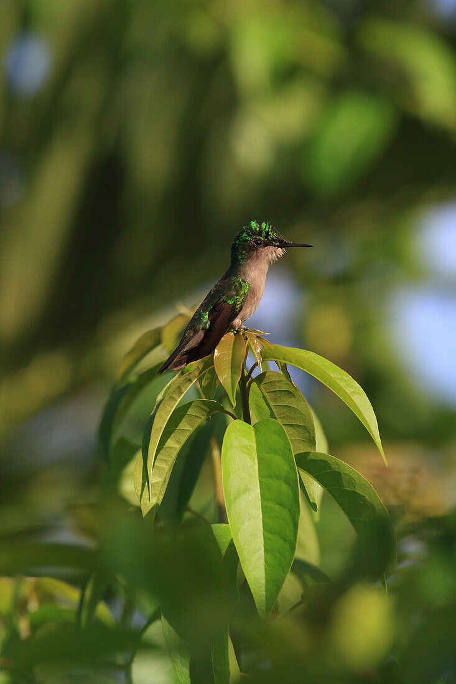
From the camera's point of view, which is nearer: the spot at pixel (29, 559) or the spot at pixel (129, 386)? The spot at pixel (29, 559).
From the camera's point of view, which is nearer: the spot at pixel (257, 441) or the hummingbird? The spot at pixel (257, 441).
Find the distance between the plant stem @ (218, 479) and the camera. 377mm.
Determine whether the spot at pixel (274, 380) is positioned at a distance of less than 500mm from the camera. Yep.
